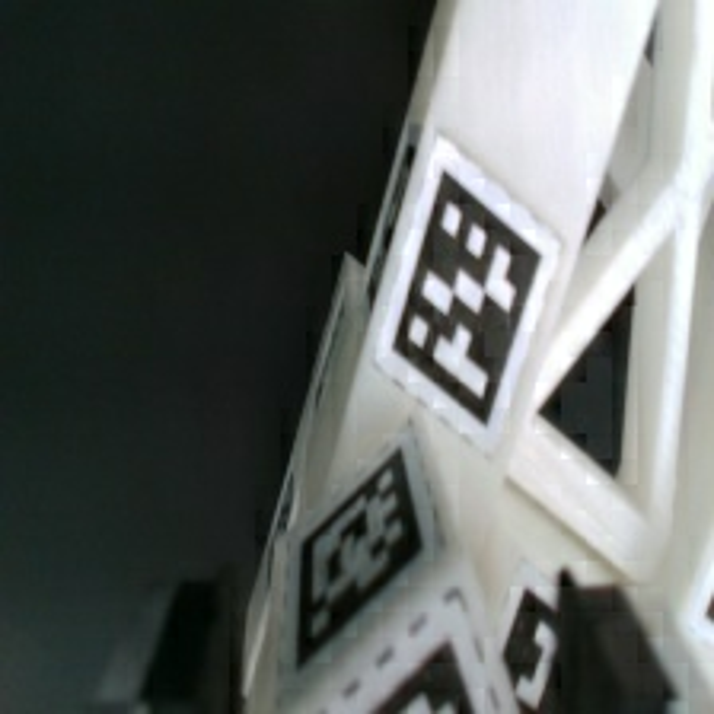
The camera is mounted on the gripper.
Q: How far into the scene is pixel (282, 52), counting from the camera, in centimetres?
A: 17.3 centimetres
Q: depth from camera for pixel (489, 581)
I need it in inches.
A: 4.4 inches
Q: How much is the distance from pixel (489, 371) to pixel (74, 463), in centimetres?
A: 16.6 centimetres
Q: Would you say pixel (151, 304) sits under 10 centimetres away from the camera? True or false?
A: False
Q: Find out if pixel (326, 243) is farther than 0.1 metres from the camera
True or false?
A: True
